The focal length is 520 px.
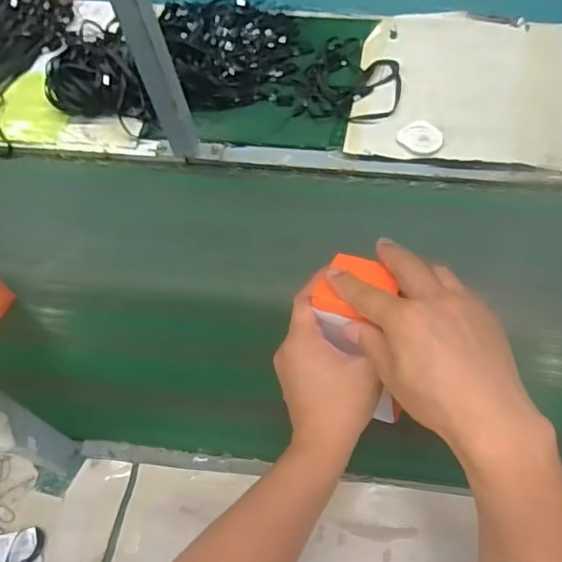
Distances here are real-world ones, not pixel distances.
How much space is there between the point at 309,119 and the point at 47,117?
0.38 metres

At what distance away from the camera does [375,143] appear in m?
0.73

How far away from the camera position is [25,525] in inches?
19.37

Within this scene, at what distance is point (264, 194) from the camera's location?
0.75 m

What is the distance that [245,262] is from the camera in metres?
0.75

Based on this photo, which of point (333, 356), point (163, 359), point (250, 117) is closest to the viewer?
point (333, 356)

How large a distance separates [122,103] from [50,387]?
405 millimetres

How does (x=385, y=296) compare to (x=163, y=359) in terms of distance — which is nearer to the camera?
(x=385, y=296)

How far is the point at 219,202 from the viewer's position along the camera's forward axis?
2.465ft

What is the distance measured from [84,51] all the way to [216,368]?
471mm

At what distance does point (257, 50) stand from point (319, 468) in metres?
0.70

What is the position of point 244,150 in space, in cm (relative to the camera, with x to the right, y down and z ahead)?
(-4.5, -17.1, 76.7)

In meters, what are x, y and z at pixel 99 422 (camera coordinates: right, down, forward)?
(-0.234, 0.188, 0.692)

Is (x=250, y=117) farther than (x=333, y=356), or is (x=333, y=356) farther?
(x=250, y=117)

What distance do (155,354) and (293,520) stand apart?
1.365 feet

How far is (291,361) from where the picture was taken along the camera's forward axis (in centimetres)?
40.4

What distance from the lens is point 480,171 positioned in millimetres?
687

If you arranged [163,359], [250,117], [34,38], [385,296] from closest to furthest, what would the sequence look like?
[385,296]
[163,359]
[250,117]
[34,38]

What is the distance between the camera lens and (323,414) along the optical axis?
387mm

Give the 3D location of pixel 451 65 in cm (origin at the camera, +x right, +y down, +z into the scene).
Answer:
(25.4, -30.9, 81.2)

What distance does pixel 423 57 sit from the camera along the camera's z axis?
83.1cm

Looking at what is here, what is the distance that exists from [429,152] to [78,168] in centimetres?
48.7

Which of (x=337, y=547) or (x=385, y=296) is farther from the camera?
(x=337, y=547)
